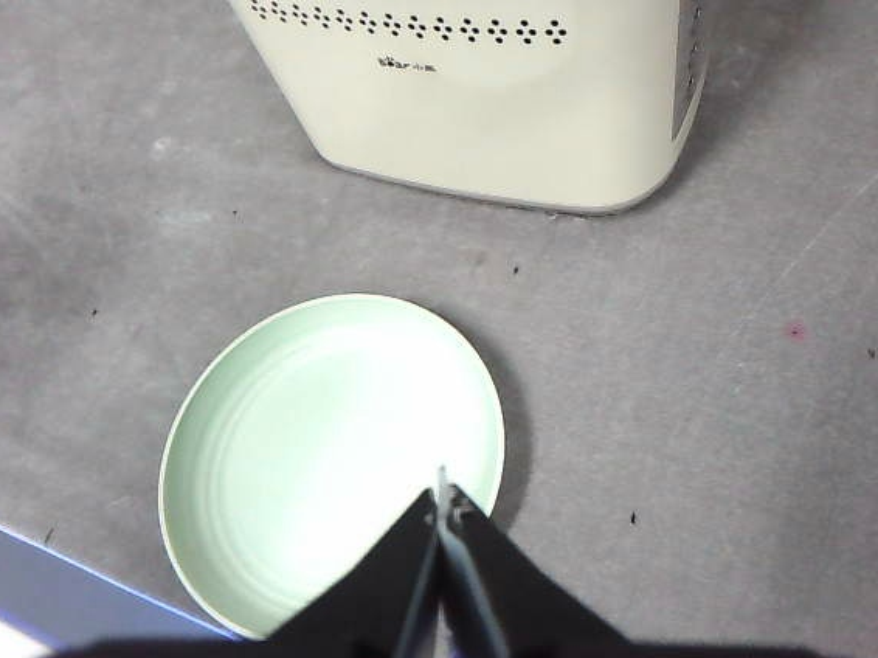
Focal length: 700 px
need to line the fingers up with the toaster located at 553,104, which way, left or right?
Right.

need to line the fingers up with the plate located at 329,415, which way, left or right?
Left.

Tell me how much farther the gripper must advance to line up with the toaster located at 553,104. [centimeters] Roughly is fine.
25 centimeters.

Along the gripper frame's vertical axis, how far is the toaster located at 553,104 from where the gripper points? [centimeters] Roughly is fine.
7 centimeters up.

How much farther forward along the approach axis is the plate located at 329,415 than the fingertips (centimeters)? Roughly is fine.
26 centimeters.

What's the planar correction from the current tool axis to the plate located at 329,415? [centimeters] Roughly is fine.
7 centimeters left; 10 centimeters down.

